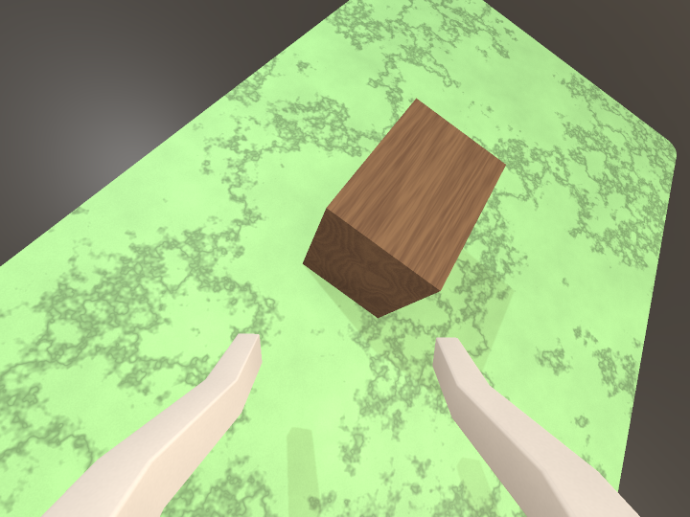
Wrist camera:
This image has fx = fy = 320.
Let me know the depth of the block at pixel [404, 213]. Measure in m. Reply in plain English.
The distance between the lens and the block at pixel [404, 213] is 0.152 meters.

For the log: distance between point [110, 236] and the block at pixel [404, 213]? Measure in m. Reply in plain English.
Point [110, 236] and the block at pixel [404, 213] sit about 0.175 meters from each other.

Where along the depth axis is point [298, 324], counting from the camera? Measure in m. Reply in plain English.
Point [298, 324] appears at a camera distance of 0.203 meters.

quick check: point [252, 440] or point [1, 55] closer to cam? Reply in plain English.
Measured from the camera, the closer of point [252, 440] and point [1, 55] is point [252, 440].

Roughly how much farther back than point [308, 217] is point [591, 69]? Measure in m. Reply in plain English.
The camera's distance to point [591, 69] is greater than its distance to point [308, 217] by 0.172 meters.

Could you estimate how far point [304, 322] is from the camera? Measure in m. Reply in plain English.
The z-distance from the camera to point [304, 322] is 0.205 meters.

